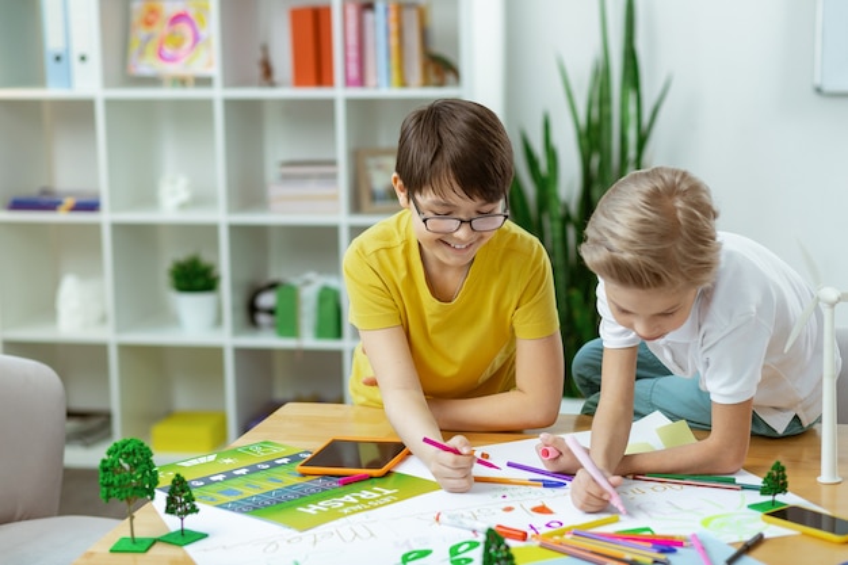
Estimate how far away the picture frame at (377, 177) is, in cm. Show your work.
Edges: (374, 148), (379, 213)
Real span ≈ 21.5 cm
Apparent span = √((379 - 374)² + (213 - 148)²) = 65 px
Focal length ≈ 1090 px
Distance = focal length · real span / apparent span = 1090 · 21.5 / 65 = 360.5 cm
